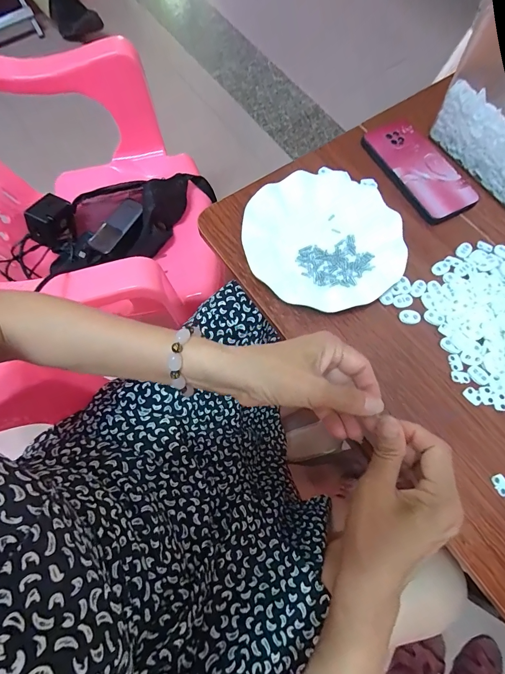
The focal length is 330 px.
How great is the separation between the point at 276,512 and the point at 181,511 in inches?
5.50

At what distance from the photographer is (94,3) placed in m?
1.591

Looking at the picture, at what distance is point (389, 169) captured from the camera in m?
0.447

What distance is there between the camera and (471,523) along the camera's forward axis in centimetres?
30.8

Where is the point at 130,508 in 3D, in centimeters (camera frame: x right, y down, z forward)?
(-13.2, 18.6, 36.0)

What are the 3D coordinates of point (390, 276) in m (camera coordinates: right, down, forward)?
(0.156, -0.068, 0.373)

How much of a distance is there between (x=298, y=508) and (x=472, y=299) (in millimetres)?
393

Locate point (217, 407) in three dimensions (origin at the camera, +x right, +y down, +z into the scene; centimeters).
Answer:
(-5.2, 10.7, 50.1)

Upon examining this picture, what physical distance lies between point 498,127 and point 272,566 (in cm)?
60.3

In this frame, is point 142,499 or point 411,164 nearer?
point 142,499

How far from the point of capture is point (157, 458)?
42.8cm

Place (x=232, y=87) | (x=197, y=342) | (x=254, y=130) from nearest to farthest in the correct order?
(x=197, y=342), (x=254, y=130), (x=232, y=87)

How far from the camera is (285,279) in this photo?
37.5 cm

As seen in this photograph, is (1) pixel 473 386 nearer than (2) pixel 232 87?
Yes

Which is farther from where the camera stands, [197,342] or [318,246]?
[318,246]

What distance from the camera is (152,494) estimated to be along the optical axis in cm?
39.1

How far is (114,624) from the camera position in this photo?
0.219 metres

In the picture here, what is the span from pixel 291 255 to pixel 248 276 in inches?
2.25

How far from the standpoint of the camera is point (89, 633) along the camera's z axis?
200mm

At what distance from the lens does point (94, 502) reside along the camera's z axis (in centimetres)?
32.8

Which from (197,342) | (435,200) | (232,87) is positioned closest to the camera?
(197,342)

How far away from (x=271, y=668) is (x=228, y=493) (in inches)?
7.19

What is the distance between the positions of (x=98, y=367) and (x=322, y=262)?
0.885 ft
